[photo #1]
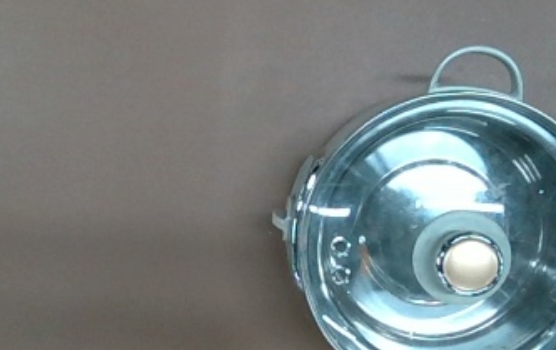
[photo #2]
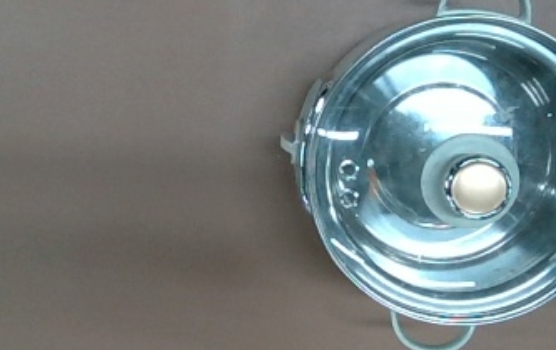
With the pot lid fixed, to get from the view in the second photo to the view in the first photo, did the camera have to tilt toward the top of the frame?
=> Yes.
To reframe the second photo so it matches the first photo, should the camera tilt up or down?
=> Up.
